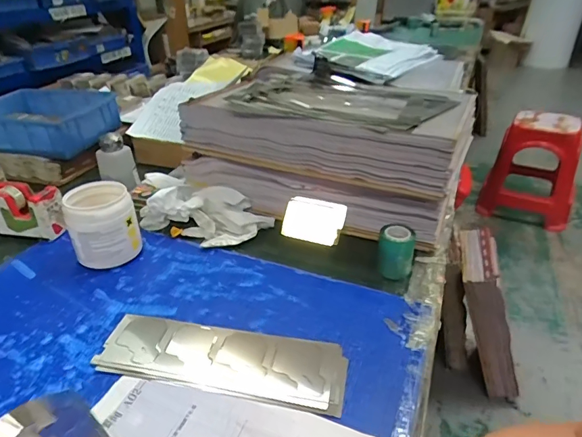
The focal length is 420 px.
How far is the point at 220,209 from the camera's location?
722 millimetres

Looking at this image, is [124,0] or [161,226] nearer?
[161,226]

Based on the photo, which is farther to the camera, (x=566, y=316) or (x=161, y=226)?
(x=566, y=316)

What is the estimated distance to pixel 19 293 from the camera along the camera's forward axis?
1.889 feet

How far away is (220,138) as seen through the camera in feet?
2.328

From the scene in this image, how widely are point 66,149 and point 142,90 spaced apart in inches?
12.90

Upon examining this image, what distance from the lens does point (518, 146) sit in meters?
2.017

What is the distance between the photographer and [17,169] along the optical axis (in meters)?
0.863

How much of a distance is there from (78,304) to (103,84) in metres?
0.767

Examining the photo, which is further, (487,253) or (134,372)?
(487,253)

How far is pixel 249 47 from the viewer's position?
173.2 cm

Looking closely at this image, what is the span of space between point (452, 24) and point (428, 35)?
0.382ft

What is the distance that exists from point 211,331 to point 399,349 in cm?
22.6

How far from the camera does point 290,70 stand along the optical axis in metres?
0.873

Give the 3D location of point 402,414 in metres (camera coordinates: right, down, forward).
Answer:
(0.112, 0.197, 0.425)

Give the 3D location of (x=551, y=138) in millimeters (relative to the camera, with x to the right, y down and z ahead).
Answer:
(1186, -364, 1940)

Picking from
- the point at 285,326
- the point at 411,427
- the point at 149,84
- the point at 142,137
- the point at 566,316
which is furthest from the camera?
the point at 566,316

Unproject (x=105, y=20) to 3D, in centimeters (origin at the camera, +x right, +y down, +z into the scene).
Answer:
(-101.0, -107.3, 226.4)

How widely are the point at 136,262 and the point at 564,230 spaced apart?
2.048 metres

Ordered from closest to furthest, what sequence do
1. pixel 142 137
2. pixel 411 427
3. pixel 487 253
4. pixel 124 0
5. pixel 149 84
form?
pixel 411 427, pixel 142 137, pixel 149 84, pixel 487 253, pixel 124 0

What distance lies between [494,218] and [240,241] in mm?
1691

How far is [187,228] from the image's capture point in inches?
27.74

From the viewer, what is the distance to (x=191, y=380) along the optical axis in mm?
456
